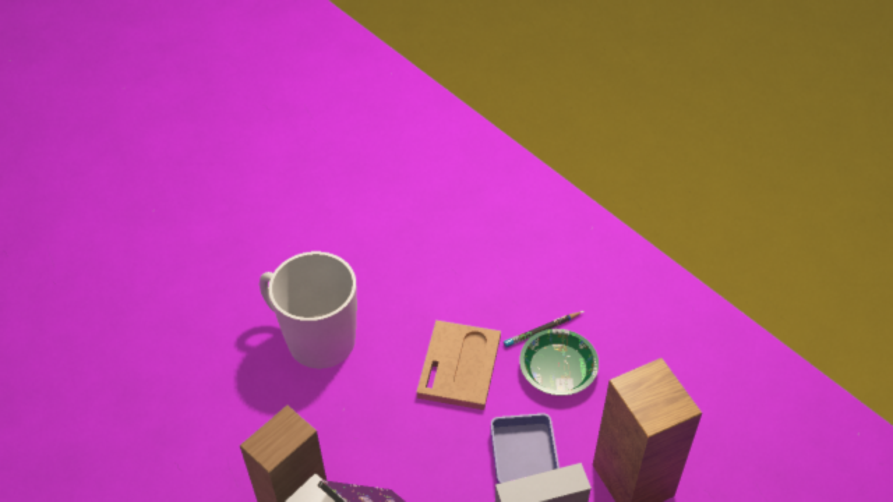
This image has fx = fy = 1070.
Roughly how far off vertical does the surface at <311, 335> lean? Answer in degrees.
4
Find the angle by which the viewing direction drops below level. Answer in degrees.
50
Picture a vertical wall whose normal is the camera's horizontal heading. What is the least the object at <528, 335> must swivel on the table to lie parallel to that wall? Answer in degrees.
26
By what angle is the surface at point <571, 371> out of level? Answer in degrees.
0
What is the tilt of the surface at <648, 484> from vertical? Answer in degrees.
0
